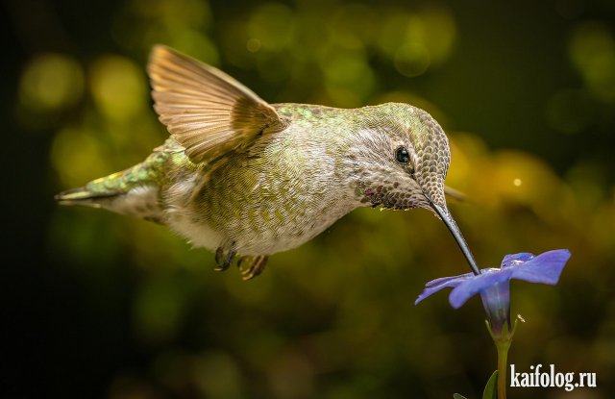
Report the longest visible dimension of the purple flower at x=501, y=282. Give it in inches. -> Roughly 1.3 in at its longest.
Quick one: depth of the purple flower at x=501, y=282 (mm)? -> The depth is 237 mm.
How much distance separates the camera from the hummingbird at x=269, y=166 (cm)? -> That's 28.7 cm.
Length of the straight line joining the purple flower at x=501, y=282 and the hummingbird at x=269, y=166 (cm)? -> Roughly 7.5 cm.
